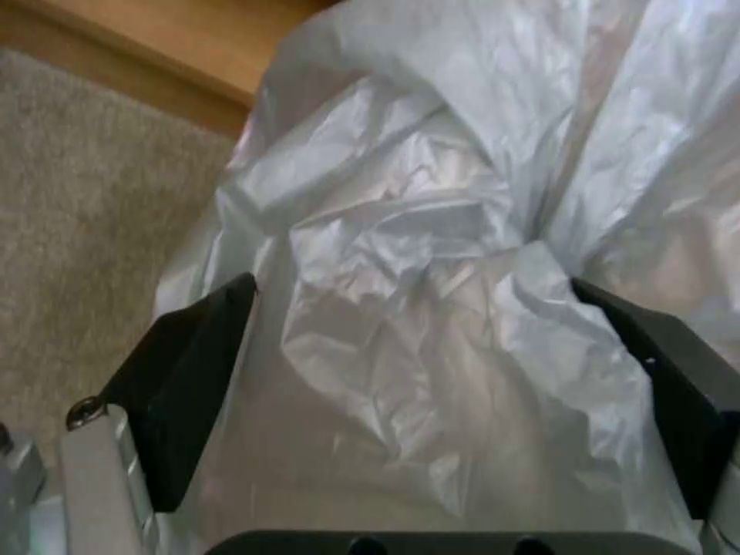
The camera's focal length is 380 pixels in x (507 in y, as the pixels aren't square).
Prompt: what is distance between the spot at (73, 206) and the spot at (17, 127)
Give it in centimetres. Reply in plain English.
Response: A straight line from the spot at (73, 206) to the spot at (17, 127) would be 7.0 cm long.

Prompt: How far does the camera sit from the spot at (264, 47) in centimetres? Reply in plain English.
Response: From the viewpoint of this photo, the spot at (264, 47) is 36.1 cm away.

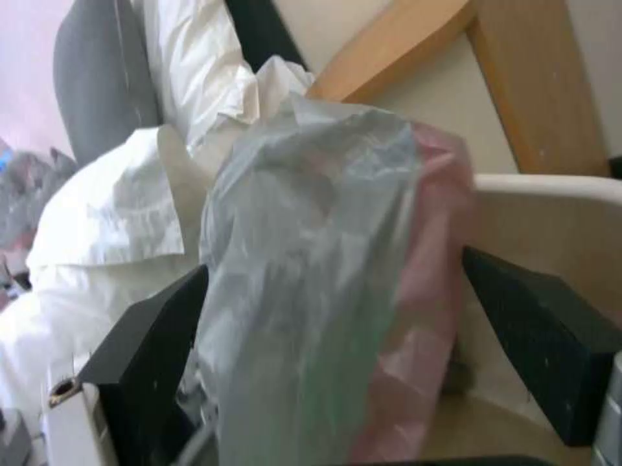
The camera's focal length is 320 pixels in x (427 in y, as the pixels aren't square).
Prompt: what is distance between the spot at (145, 413) and the spot at (559, 133)
Give it in centimetres. Reply in plain English.
Response: A straight line from the spot at (145, 413) to the spot at (559, 133) would be 48.0 cm long.

Prompt: How far does the camera sit from the spot at (145, 413) in centimetres? Reply in plain English.
Response: From the viewpoint of this photo, the spot at (145, 413) is 8.2 cm away.

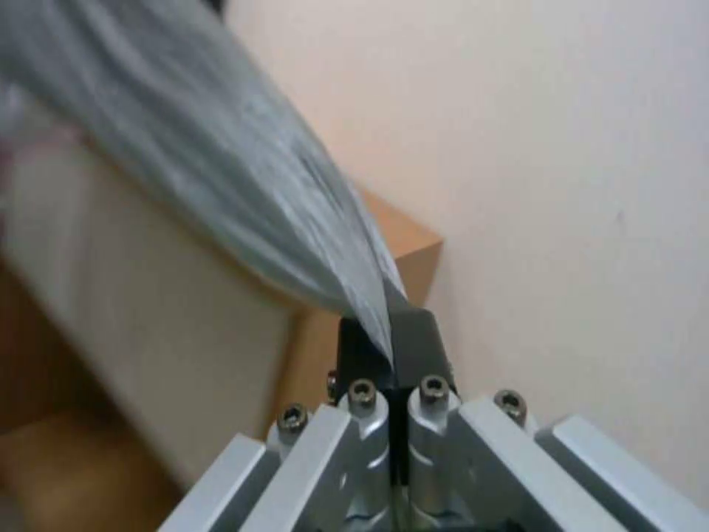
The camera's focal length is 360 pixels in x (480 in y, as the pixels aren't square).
Prompt: what is distance between the spot at (509, 91) and the spot at (458, 329)
Give it in centimetres. Reply in plain English.
Response: A straight line from the spot at (509, 91) to the spot at (458, 329) would be 23.8 cm long.

Prompt: How far does the camera sit from the spot at (650, 299) in centimetres? Reply in plain English.
Response: From the viewpoint of this photo, the spot at (650, 299) is 39.3 cm away.

